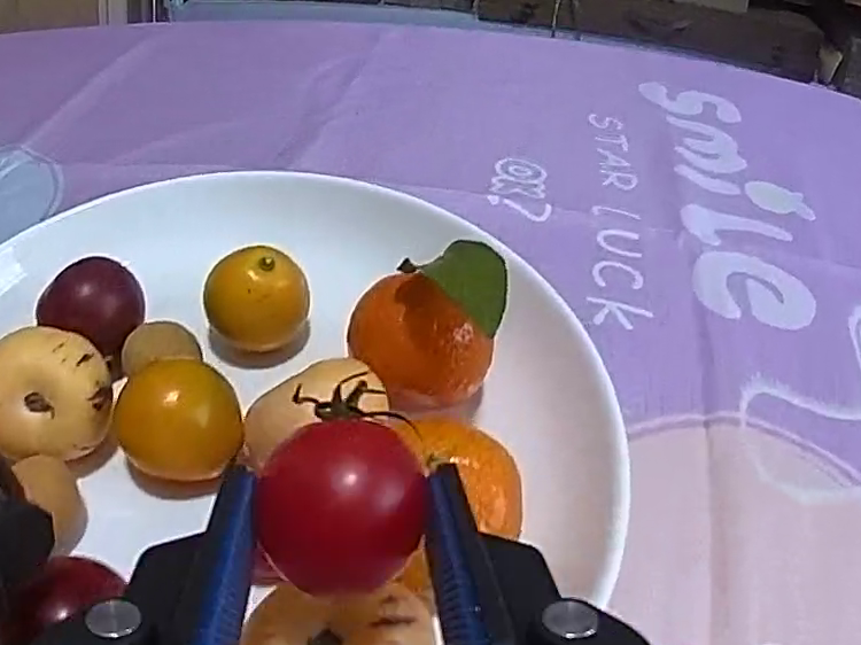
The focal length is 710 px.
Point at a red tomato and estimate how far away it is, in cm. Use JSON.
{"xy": [339, 502], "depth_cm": 11.0}
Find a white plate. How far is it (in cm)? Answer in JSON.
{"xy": [550, 404], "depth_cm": 21.3}
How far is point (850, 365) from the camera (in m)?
0.249
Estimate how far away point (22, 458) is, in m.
0.199
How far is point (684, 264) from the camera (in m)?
0.300
